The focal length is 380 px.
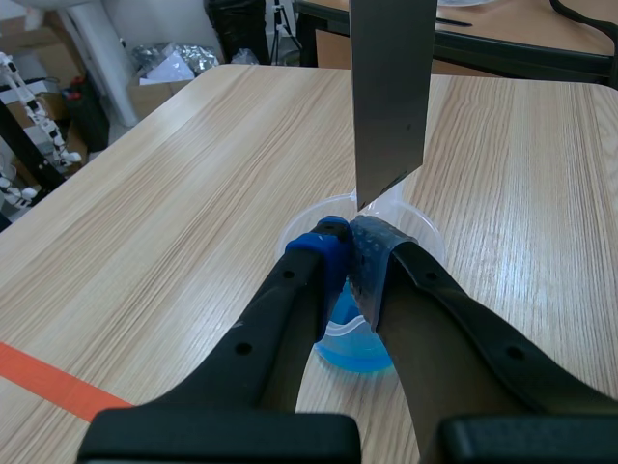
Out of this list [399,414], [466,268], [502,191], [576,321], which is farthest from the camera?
[502,191]

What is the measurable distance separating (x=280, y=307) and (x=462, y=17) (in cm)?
76.2

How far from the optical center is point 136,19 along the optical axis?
2168mm

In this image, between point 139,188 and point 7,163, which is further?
point 7,163

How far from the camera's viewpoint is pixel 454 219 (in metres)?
0.343

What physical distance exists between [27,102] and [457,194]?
194.5cm

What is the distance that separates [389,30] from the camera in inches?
4.72

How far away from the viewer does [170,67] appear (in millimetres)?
2089

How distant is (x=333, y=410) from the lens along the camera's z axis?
237 millimetres

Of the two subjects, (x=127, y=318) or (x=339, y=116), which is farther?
(x=339, y=116)

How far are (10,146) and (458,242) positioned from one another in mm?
1886

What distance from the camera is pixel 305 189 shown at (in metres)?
0.396

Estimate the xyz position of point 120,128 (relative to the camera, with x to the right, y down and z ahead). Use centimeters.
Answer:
(-111.0, -64.0, 217.8)

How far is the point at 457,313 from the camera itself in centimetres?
7.7

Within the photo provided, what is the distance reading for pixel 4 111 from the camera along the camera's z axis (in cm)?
148.4

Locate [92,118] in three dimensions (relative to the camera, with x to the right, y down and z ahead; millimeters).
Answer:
(-1170, -640, 1998)

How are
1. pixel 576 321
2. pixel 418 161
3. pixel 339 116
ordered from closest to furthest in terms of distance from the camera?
pixel 418 161 → pixel 576 321 → pixel 339 116

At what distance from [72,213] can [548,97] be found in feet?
1.914

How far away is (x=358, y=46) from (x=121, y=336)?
0.276 m

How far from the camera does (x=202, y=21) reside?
2.240 meters

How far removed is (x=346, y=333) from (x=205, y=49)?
7.809 feet

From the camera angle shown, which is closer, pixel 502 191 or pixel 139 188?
pixel 502 191

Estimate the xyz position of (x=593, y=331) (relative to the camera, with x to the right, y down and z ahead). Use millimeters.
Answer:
(191, 63, 255)
